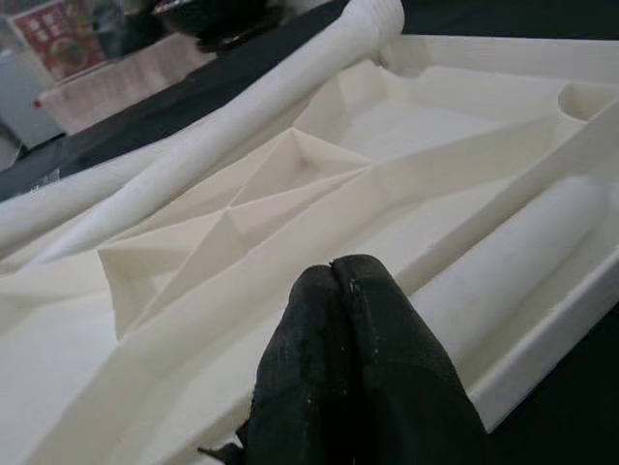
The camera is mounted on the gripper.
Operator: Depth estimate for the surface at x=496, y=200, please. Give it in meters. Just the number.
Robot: 0.150
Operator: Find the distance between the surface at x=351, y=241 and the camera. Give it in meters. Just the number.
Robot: 0.200
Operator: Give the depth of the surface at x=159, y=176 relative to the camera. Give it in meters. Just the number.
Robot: 0.294
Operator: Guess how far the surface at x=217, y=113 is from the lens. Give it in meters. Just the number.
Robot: 0.313
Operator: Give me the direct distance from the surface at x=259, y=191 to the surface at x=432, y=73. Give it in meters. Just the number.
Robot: 0.178
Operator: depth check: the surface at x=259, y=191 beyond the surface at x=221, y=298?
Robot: Yes.
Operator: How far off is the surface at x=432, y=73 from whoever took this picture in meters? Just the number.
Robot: 0.321
